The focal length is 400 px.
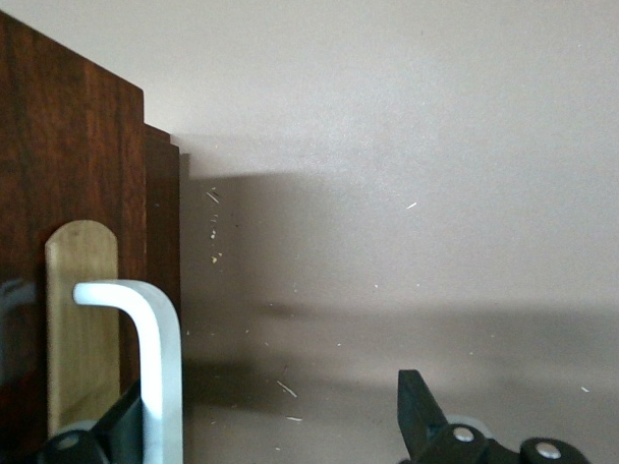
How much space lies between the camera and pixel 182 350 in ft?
0.967

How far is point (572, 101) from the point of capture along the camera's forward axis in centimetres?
22.3

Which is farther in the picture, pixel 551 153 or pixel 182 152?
pixel 182 152

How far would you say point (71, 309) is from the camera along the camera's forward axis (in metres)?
0.135

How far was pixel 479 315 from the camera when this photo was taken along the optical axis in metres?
0.238

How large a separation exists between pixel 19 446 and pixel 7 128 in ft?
0.300

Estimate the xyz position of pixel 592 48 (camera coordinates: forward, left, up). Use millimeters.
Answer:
(221, -159, 103)

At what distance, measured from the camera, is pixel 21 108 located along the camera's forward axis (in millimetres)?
126

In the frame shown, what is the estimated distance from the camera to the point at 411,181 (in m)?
0.249

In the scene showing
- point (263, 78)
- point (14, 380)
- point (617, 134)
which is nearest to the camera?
point (14, 380)

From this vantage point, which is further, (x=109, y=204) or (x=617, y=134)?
(x=617, y=134)

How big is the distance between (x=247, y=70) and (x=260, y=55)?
13mm

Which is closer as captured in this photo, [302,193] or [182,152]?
[302,193]

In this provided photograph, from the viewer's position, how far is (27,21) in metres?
0.338

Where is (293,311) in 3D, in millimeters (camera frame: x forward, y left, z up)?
(271, 11, -55)

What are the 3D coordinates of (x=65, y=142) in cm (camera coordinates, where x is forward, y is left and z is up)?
(14.2, 8.8, 3.2)

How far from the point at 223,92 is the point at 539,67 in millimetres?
204

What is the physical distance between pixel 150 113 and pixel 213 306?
15.6cm

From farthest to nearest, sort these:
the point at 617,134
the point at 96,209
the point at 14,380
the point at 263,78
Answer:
the point at 263,78, the point at 617,134, the point at 96,209, the point at 14,380

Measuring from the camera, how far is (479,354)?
0.238m

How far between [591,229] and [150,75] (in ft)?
1.039

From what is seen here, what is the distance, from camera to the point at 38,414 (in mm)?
127
